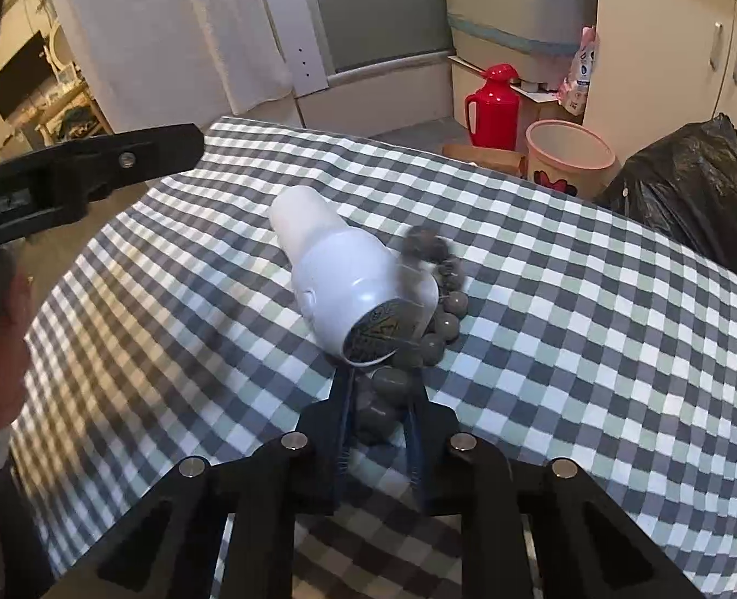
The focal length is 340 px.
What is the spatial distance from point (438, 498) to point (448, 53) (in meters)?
1.329

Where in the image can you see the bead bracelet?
(455,303)

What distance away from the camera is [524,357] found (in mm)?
126

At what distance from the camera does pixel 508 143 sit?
0.786 metres

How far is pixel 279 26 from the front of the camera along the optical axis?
75.6 centimetres

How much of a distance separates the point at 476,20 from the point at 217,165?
943 mm

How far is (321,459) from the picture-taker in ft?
0.241

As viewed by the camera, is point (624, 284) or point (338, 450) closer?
point (338, 450)

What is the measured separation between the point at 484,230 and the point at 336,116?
111.9cm

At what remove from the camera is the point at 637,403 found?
0.102m

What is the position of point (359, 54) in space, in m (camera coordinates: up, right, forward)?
(0.831, -0.036, 0.928)

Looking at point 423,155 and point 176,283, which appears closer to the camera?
point 176,283

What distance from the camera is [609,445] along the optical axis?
0.096 m

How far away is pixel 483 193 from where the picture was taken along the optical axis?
18.2 cm

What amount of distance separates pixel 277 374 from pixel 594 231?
0.582 feet

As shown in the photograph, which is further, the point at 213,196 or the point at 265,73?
the point at 265,73

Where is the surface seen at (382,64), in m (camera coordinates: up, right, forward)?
(0.814, 0.043, 0.961)

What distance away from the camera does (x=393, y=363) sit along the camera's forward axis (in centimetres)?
11.7
